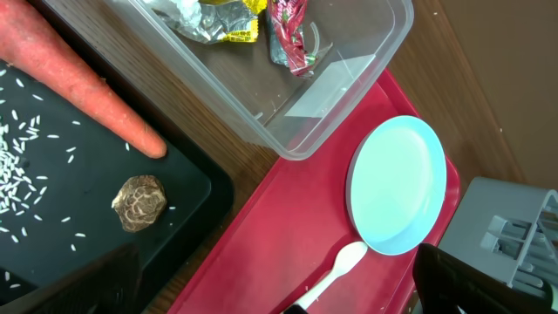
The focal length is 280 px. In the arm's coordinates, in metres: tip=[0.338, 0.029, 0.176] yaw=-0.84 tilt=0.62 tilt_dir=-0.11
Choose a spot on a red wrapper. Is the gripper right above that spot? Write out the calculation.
Red wrapper: pixel (285, 24)
Going straight down, the gripper lands at: (183, 183)
Gap right in the picture ~ 0.096 m
Gap up in the picture ~ 0.155 m
Picture right, in the arm's axes = (cos(yaw), sin(yaw)) = (cos(-0.84), sin(-0.84)) = (0.667, -0.745)
Picture up, in the arm's axes = (-sin(yaw), cos(yaw)) = (0.745, 0.667)
Move = gap right * picture right + gap up * picture up = 0.096 * (0.667, -0.745) + 0.155 * (0.745, 0.667) = (0.180, 0.032) m
New position = tip + move = (0.338, 0.029) + (0.180, 0.032) = (0.518, 0.061) m
Distance to move = sqrt(0.180**2 + 0.032**2) = 0.183 m
Lined up (within 0.02 m)? 0.183 >= 0.02, so no
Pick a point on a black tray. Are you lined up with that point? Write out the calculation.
Black tray: pixel (196, 182)
Going straight down, the gripper lands at: (183, 183)
Gap right in the picture ~ 0.012 m
Gap up in the picture ~ 0.000 m
Picture right, in the arm's axes = (cos(yaw), sin(yaw)) = (cos(-0.84), sin(-0.84)) = (0.667, -0.745)
Picture up, in the arm's axes = (-sin(yaw), cos(yaw)) = (0.745, 0.667)
Move = gap right * picture right + gap up * picture up = 0.012 * (0.667, -0.745) + 0.000 * (0.745, 0.667) = (0.008, -0.009) m
New position = tip + move = (0.338, 0.029) + (0.008, -0.009) = (0.346, 0.020) m
Distance to move = sqrt(0.008**2 + (-0.009)**2) = 0.012 m
Lined up (within 0.02 m)? 0.012 < 0.02, so yes
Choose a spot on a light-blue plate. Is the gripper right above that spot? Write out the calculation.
Light-blue plate: pixel (396, 178)
Going straight down, the gripper lands at: (183, 183)
Gap right in the picture ~ 0.283 m
Gap up in the picture ~ -0.011 m
Picture right, in the arm's axes = (cos(yaw), sin(yaw)) = (cos(-0.84), sin(-0.84)) = (0.667, -0.745)
Picture up, in the arm's axes = (-sin(yaw), cos(yaw)) = (0.745, 0.667)
Move = gap right * picture right + gap up * picture up = 0.283 * (0.667, -0.745) + (-0.011) * (0.745, 0.667) = (0.181, -0.218) m
New position = tip + move = (0.338, 0.029) + (0.181, -0.218) = (0.519, -0.189) m
Distance to move = sqrt(0.181**2 + (-0.218)**2) = 0.283 m
Lined up (within 0.02 m)? 0.283 >= 0.02, so no
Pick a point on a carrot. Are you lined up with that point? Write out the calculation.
Carrot: pixel (36, 51)
Going straight down, the gripper lands at: (183, 183)
Gap right in the picture ~ -0.095 m
Gap up in the picture ~ 0.096 m
Picture right, in the arm's axes = (cos(yaw), sin(yaw)) = (cos(-0.84), sin(-0.84)) = (0.667, -0.745)
Picture up, in the arm's axes = (-sin(yaw), cos(yaw)) = (0.745, 0.667)
Move = gap right * picture right + gap up * picture up = -0.095 * (0.667, -0.745) + 0.096 * (0.745, 0.667) = (0.008, 0.135) m
New position = tip + move = (0.338, 0.029) + (0.008, 0.135) = (0.346, 0.164) m
Distance to move = sqrt(0.008**2 + 0.135**2) = 0.135 m
Lined up (within 0.02 m)? 0.135 >= 0.02, so no
